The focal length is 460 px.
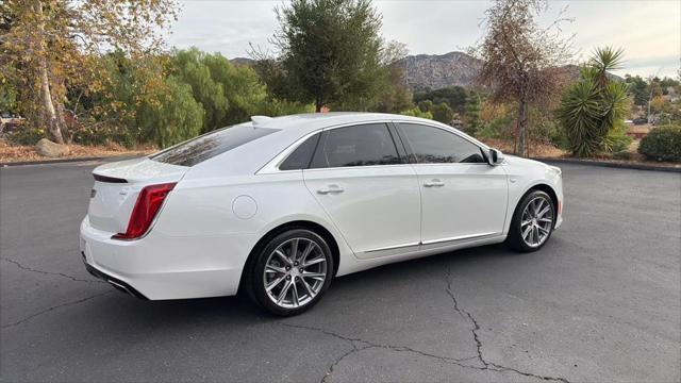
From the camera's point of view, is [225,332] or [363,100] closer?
[225,332]

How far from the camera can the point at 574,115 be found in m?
13.9

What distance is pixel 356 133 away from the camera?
396 cm

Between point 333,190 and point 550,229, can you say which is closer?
point 333,190

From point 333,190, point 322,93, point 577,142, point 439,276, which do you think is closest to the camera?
point 333,190

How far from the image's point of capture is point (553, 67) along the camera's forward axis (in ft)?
46.8

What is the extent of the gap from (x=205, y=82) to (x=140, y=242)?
2267cm

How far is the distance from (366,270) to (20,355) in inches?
111

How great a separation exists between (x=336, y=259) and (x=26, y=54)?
13671mm

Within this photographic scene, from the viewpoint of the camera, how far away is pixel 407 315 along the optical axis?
3576mm

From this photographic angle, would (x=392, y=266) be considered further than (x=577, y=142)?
No

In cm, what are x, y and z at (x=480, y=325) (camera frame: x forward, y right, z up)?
(341, 103, -98)

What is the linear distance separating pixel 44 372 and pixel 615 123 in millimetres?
14951

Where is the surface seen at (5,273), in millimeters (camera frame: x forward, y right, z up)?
(4613, -3328, -820)

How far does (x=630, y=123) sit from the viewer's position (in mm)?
14477

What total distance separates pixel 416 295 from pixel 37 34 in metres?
13.9

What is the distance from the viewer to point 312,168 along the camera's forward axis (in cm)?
362

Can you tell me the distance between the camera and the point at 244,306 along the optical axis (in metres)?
3.77

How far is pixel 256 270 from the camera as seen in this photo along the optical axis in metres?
3.32

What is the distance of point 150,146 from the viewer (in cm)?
2094

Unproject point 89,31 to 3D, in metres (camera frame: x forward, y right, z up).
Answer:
(14.68, -7.93, 5.07)

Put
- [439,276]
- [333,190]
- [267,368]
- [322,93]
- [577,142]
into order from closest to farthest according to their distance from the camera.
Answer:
[267,368], [333,190], [439,276], [577,142], [322,93]

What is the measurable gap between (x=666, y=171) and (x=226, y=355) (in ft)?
39.1
